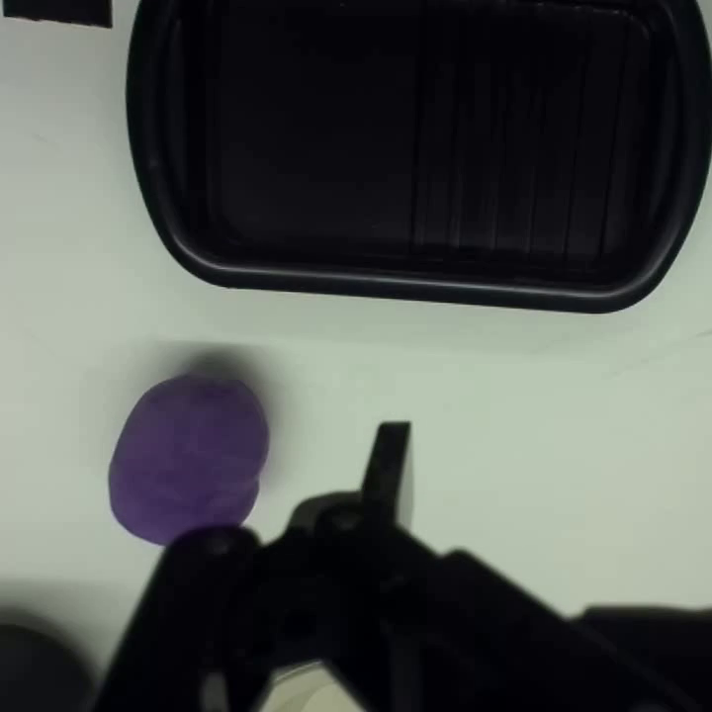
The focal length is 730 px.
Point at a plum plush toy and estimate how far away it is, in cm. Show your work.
Location: (193, 446)
Edges: (118, 443), (258, 476)
Size in pixels = √((258 - 118)² + (476 - 443)²) = 144 px
Actual size ≈ 6.6 cm
Depth = focal length · actual size / size in pixels = 730 · 6.6 / 144 = 33.5 cm
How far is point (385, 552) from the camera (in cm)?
10.6
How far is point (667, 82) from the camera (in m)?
0.33
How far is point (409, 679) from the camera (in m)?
0.10
